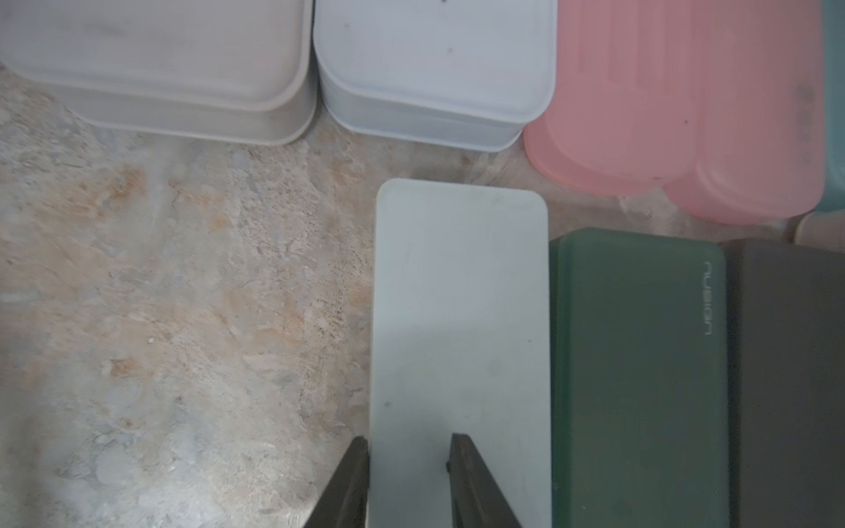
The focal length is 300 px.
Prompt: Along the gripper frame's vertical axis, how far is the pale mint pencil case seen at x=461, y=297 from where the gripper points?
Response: It's 0.039 m up.

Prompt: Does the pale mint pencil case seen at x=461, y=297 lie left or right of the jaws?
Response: Going by the photo, right.

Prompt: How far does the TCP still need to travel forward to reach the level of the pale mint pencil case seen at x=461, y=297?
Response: Roughly 0.021 m.

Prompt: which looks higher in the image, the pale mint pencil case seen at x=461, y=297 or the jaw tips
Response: In the image, the pale mint pencil case seen at x=461, y=297 appears higher than the jaw tips.

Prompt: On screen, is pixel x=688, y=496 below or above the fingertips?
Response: In the image, pixel x=688, y=496 is below the fingertips.

